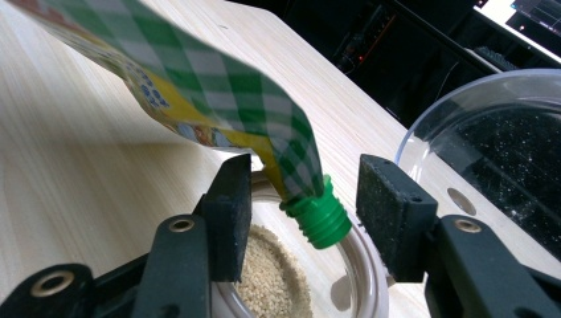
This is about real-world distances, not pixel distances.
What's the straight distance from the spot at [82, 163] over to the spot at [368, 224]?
19.4 cm
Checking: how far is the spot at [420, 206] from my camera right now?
It's roughly 7.2 cm from the lens.
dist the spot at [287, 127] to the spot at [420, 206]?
4.6 cm or so.
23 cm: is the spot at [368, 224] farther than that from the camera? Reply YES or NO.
NO
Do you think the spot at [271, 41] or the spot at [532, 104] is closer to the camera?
Looks like the spot at [532, 104].
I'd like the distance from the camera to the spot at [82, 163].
Roughly 19.6 cm from the viewpoint.
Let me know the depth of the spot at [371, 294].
It's roughly 11.0 cm from the lens.
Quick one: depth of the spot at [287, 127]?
Roughly 9.5 cm.
